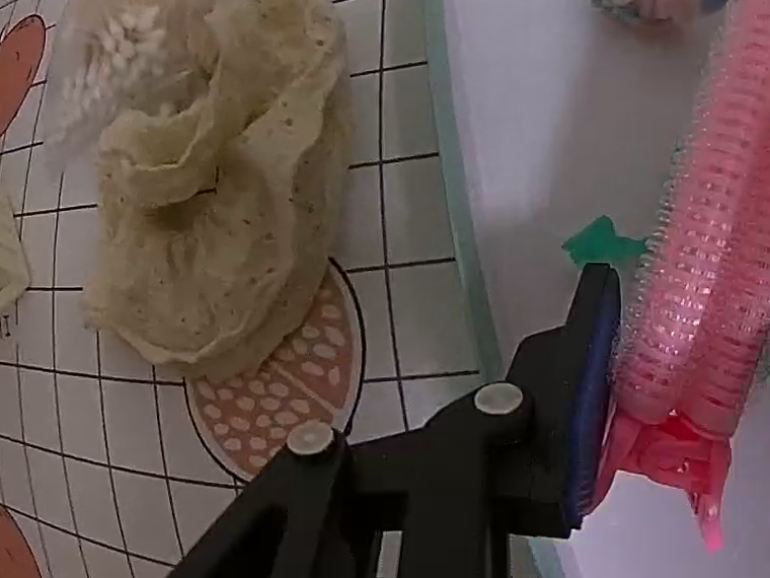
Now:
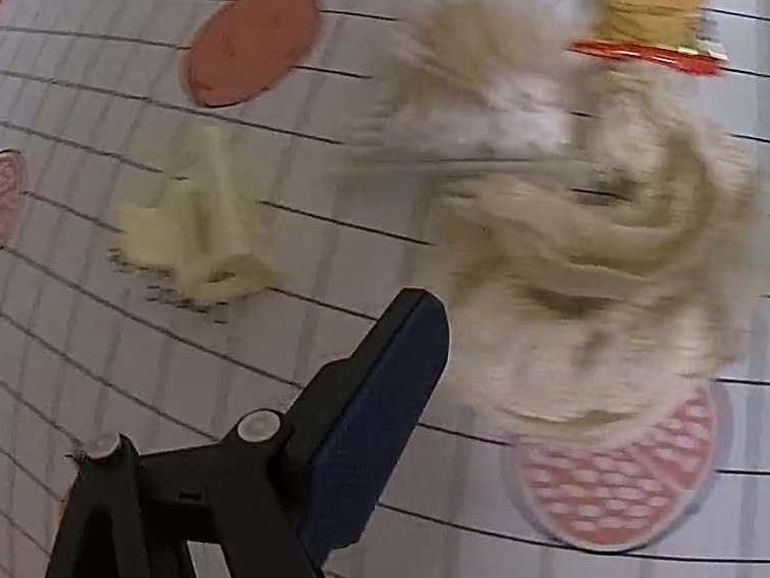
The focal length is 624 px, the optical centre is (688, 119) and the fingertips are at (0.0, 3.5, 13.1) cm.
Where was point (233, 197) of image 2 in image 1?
out of view
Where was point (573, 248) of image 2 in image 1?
[144, 158]
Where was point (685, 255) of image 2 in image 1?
[199, 127]
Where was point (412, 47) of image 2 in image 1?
[72, 25]
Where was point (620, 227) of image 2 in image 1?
[168, 121]
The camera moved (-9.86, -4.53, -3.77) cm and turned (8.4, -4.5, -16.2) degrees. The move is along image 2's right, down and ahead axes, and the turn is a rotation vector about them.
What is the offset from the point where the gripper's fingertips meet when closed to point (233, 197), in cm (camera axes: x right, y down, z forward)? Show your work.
Match in image 1: out of view, so can't triangulate
Depth ≈ 15.7 cm
Right of the camera ≈ -14.3 cm
Down from the camera ≈ 2.4 cm
From the fingertips = (right, down, depth) - fingertips = (-14.3, 2.4, 15.7) - (0.0, 3.5, 13.1) = (-14.3, -1.1, 2.6) cm
Would closing now pinch that exact spot? no
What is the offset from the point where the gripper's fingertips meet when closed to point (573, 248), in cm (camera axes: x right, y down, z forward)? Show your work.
Match in image 1: (144, 158)
Lens distortion: too large to triangulate
Depth ≈ 16.5 cm
Right of the camera = (x - centre x) · depth / focal length = (573 - 688) · 16.5 / 624 = -3.0 cm
Down from the camera = (y - centre y) · depth / focal length = (248 - 119) · 16.5 / 624 = 3.4 cm
From the fingertips = (right, down, depth) - fingertips = (-3.0, 3.4, 16.5) - (0.0, 3.5, 13.1) = (-3.0, -0.1, 3.4) cm
Would closing now pinch that exact spot? no
